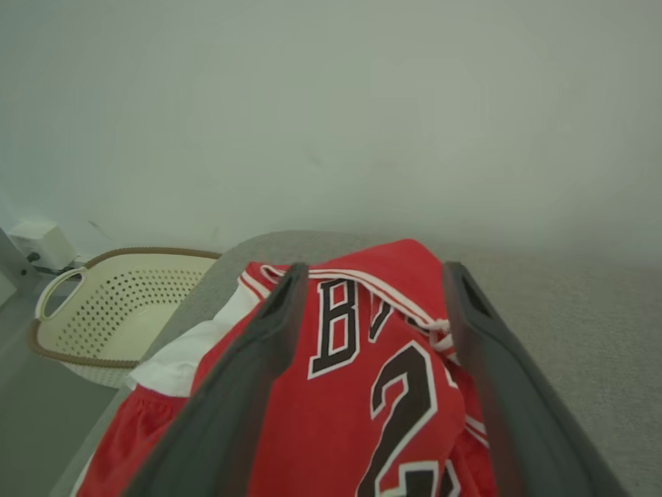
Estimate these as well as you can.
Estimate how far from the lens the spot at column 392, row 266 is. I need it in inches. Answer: 7.8 in
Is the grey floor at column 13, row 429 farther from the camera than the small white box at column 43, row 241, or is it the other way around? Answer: The small white box
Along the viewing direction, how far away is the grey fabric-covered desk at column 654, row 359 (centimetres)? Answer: 20.2 cm
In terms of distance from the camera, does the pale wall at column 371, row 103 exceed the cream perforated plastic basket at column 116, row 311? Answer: No
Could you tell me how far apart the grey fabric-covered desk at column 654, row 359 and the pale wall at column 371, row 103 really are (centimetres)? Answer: 36.9 cm
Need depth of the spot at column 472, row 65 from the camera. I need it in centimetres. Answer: 34.1 cm
